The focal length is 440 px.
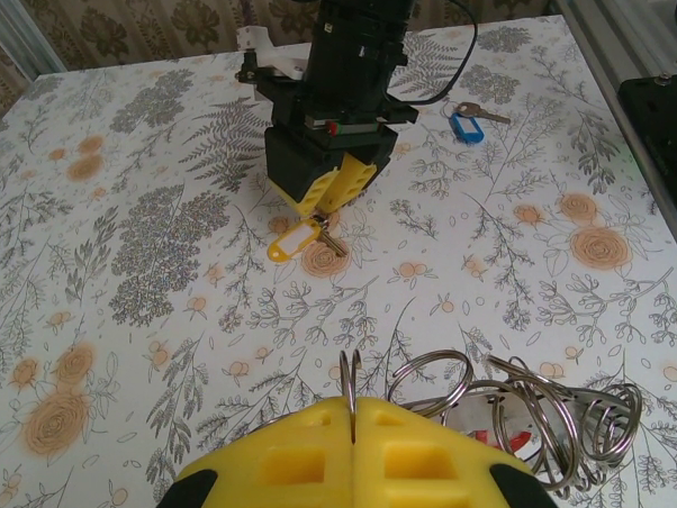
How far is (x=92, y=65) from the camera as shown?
0.68 metres

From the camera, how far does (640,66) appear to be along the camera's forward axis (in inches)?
16.89

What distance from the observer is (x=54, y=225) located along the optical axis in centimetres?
42.5

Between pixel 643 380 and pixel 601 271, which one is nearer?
pixel 643 380

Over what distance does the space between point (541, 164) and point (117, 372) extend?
375mm

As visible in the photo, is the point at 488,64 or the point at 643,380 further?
the point at 488,64

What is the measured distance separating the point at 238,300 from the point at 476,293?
0.18 m

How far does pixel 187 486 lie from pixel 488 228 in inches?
12.45

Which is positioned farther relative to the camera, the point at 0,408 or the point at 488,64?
the point at 488,64

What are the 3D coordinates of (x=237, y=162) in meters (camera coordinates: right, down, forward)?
(-0.100, -0.091, 0.439)

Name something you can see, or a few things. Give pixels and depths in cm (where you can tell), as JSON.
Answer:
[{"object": "blue-tagged key", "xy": [467, 125], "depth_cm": 41.4}, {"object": "keyring", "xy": [521, 419]}]

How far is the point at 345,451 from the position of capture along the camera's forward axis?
6.8 centimetres

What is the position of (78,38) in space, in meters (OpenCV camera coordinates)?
(-0.382, -0.316, 0.643)

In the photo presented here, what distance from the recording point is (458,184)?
0.37m

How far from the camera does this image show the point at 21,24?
24.39 inches

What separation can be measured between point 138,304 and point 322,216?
164 mm

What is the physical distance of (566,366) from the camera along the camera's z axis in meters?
0.27

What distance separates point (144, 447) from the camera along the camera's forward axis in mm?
277
